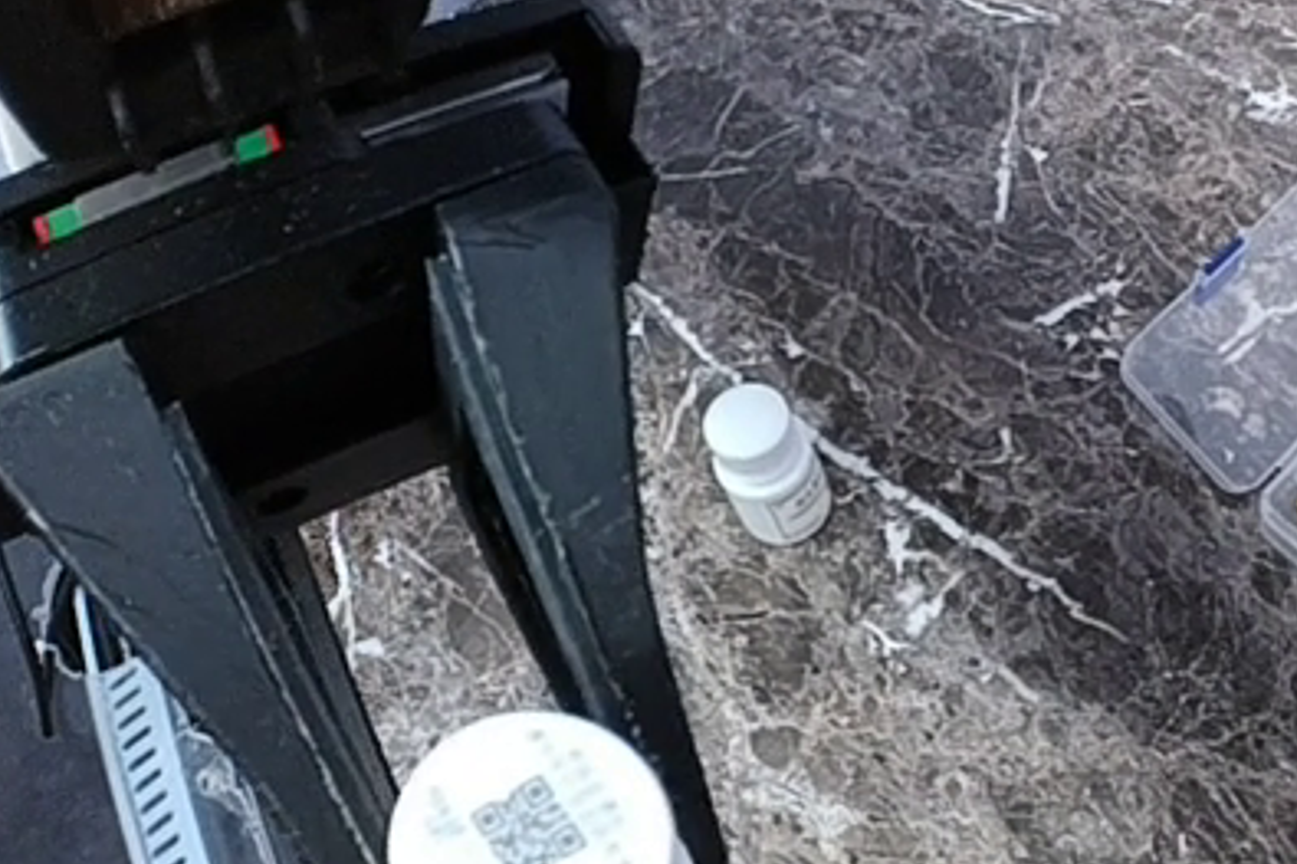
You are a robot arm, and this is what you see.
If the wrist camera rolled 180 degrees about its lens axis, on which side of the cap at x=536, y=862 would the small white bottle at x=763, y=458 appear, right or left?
left
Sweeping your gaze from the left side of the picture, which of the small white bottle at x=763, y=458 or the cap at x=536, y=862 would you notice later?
the small white bottle
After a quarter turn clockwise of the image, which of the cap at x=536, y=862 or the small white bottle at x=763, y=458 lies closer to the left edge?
the cap
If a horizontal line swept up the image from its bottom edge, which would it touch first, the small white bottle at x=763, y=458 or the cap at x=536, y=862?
the cap
